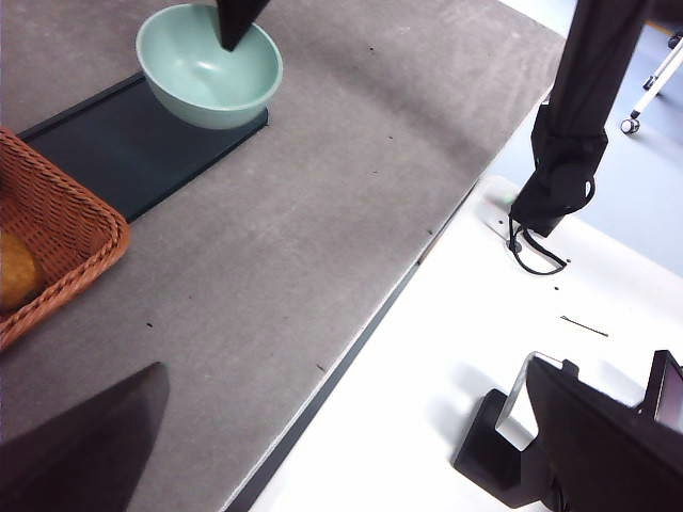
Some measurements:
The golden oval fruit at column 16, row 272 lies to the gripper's left.
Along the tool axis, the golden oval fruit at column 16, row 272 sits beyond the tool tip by 24.9 cm.
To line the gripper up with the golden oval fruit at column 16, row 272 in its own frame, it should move 26.3 cm to the left and 7.5 cm down.
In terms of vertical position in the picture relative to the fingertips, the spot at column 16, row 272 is further up.
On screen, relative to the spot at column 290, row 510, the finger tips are higher.
